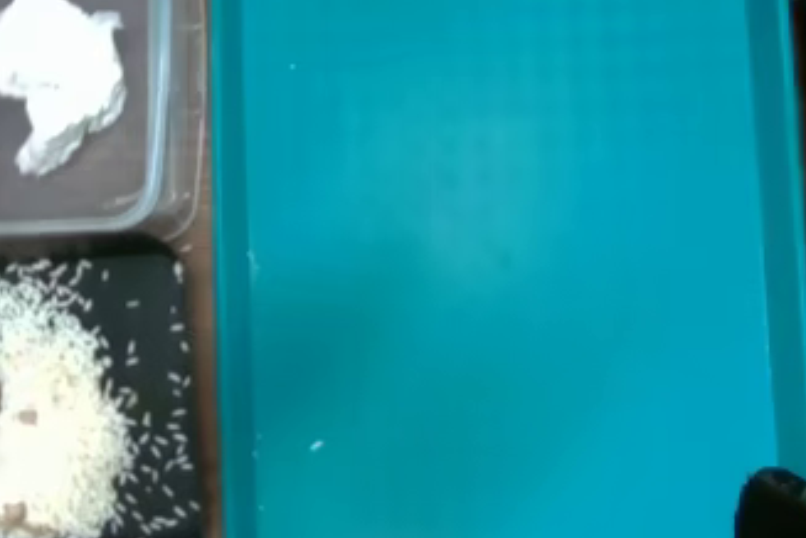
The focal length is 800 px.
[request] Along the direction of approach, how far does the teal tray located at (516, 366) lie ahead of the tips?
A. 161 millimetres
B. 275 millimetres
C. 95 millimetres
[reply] B
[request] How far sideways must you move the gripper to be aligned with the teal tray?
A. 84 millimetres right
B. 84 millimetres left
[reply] A
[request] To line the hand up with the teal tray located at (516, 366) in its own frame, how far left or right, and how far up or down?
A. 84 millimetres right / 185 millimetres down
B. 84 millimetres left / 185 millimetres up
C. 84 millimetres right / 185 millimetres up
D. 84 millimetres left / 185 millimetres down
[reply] A
